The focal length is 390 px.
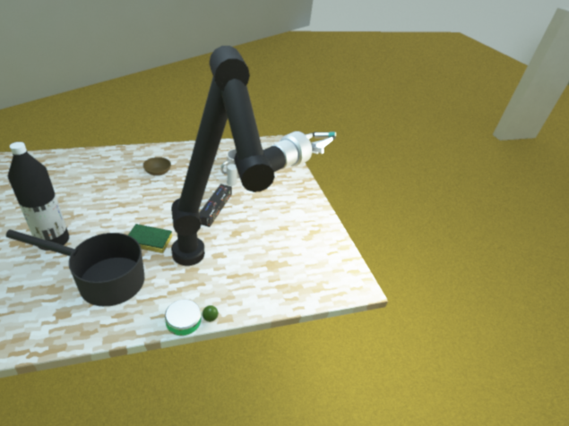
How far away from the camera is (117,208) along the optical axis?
1.22 metres

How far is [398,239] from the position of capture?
2.25m

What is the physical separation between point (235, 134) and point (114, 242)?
48.7cm

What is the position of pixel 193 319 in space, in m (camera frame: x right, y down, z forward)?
(-0.213, 0.251, 0.901)

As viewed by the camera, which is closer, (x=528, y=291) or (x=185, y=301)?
(x=185, y=301)

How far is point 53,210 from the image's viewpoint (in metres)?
1.00

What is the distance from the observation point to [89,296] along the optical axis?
3.003 ft

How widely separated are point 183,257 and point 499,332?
1.54m

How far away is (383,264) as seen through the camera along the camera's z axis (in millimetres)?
2081

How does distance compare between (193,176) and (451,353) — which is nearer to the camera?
(193,176)

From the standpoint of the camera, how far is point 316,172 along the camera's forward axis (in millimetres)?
2687

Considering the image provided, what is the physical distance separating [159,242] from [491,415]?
4.608 feet

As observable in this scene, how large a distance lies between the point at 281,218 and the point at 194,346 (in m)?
0.72

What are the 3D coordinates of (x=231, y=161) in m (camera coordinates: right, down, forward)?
(-0.189, -0.183, 1.369)

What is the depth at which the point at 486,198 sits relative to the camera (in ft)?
8.74

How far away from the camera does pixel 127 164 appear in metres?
1.41

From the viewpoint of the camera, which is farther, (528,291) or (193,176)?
(528,291)

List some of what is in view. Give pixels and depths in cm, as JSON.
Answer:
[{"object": "bowl", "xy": [157, 166], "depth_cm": 140.5}, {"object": "box", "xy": [215, 205], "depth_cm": 122.6}, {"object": "bottle", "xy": [36, 196], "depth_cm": 93.8}, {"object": "ball", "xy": [210, 313], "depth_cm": 91.8}]
